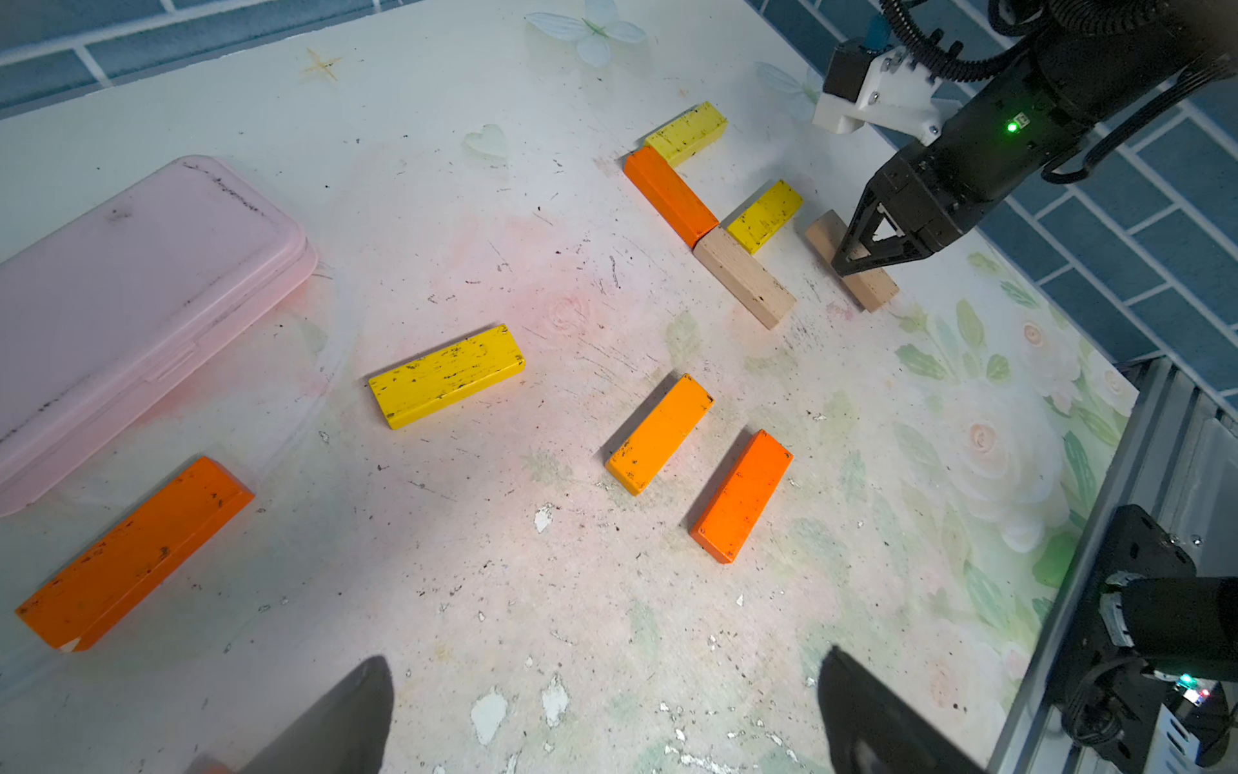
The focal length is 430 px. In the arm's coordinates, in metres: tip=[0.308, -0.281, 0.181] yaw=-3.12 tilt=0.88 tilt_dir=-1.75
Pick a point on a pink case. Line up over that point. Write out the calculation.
Pink case: pixel (133, 295)
Spot straight below the gripper: (535, 621)
Offset right in the picture ~ -0.219 m
Offset up in the picture ~ 0.149 m
Picture right, in the arm's axes = (cos(yaw), sin(yaw)) = (cos(-3.12), sin(-3.12)) = (-1.000, -0.022)
Picture up, in the arm's axes = (-sin(yaw), cos(yaw)) = (0.022, -1.000)
Move = offset right * picture right + offset up * picture up = -0.219 * (-1.000, -0.022) + 0.149 * (0.022, -1.000) = (0.222, -0.144) m
Goal = tip + move = (0.308, -0.281) + (0.222, -0.144) = (0.530, -0.425) m
Distance to move = sqrt(0.222**2 + (-0.144)**2) = 0.265 m
Lined up already (within 0.02 m)? 0.265 >= 0.02, so no
